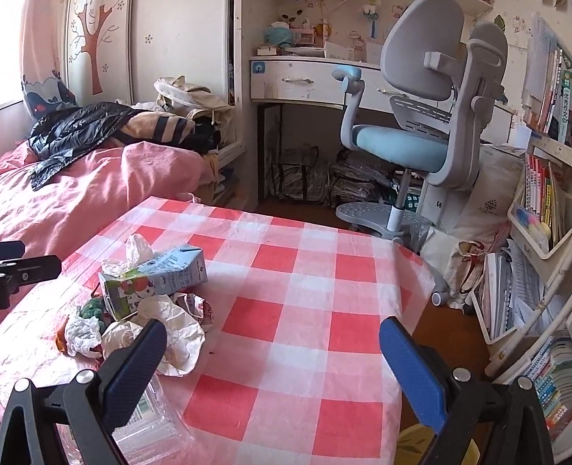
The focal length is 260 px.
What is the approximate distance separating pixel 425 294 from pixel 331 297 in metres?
0.177

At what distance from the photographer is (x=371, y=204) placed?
1112 millimetres

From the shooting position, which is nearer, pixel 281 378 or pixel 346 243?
pixel 281 378

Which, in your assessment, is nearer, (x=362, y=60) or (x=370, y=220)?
(x=370, y=220)

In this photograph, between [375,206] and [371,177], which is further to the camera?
[371,177]

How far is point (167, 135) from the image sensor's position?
0.694m

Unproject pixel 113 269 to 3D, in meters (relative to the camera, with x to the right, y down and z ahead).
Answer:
(-0.234, 0.047, 0.297)

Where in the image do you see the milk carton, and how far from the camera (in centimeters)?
(157,280), 23.3 centimeters

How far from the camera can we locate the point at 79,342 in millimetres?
177

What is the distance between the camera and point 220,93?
98.7 cm

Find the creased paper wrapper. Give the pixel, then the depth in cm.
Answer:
[180,337], 20.1 cm

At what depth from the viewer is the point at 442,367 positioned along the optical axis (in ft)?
0.221

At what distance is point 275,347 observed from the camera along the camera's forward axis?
23.7 centimetres

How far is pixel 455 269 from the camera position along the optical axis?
74.9 cm

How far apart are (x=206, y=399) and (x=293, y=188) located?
1.277 meters

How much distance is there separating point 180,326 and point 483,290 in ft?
2.756

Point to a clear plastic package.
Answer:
(149, 418)

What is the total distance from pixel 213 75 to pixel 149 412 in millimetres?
1169

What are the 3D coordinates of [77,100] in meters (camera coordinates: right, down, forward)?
(-1.231, -0.829, 1.045)

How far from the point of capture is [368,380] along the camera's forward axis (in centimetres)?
20.2
